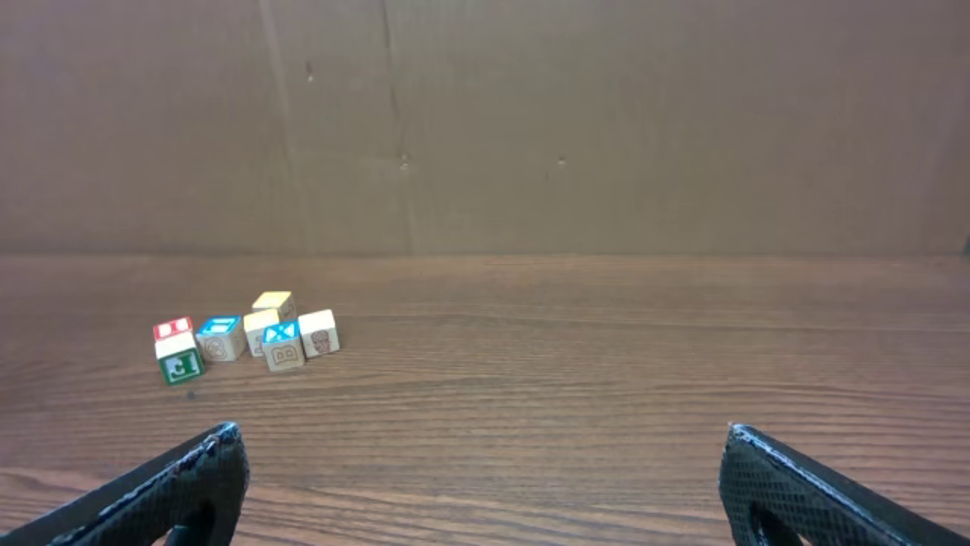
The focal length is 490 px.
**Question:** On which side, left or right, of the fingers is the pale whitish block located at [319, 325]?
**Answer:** left

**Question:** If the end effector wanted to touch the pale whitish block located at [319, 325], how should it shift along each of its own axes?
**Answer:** 148 mm left, 158 mm down, 311 mm forward

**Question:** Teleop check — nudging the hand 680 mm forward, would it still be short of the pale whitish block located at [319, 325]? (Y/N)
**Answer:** N

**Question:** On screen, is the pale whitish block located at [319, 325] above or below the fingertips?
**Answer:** above

